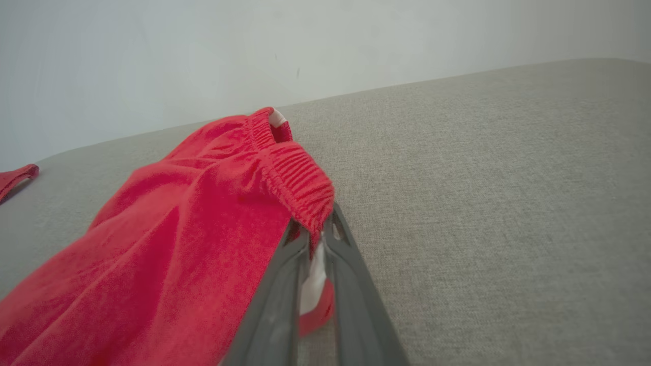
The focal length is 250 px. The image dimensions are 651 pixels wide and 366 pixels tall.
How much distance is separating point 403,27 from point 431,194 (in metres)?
0.406

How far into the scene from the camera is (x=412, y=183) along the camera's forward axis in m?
0.173

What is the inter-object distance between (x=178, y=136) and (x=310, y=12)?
0.310 metres

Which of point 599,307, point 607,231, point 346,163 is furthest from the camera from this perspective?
point 346,163

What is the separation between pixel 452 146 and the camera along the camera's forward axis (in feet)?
0.638

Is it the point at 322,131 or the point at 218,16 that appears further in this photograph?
the point at 218,16

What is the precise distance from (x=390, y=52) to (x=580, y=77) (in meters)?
0.289

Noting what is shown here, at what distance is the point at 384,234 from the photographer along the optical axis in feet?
0.490

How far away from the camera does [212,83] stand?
513 mm

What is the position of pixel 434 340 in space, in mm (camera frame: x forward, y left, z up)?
(108, -47, -61)

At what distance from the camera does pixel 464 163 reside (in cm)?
17.8

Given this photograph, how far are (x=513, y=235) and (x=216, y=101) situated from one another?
583 millimetres

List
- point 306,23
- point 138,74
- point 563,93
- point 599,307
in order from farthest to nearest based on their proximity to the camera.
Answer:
point 138,74 → point 306,23 → point 563,93 → point 599,307

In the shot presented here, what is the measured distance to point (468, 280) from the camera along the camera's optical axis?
0.400 feet

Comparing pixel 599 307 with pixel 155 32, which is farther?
pixel 155 32

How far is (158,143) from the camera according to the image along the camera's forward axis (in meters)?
0.332

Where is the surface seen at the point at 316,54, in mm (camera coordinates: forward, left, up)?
(465, 20, 281)

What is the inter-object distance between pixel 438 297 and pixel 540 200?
3.60 inches

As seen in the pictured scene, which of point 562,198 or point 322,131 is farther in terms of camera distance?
point 322,131

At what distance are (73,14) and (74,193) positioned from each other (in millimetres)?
449

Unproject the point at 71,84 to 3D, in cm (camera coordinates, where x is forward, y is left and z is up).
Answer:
(53.4, 58.6, 27.0)

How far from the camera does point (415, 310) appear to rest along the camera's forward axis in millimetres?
118

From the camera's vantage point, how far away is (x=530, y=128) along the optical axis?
0.195 metres
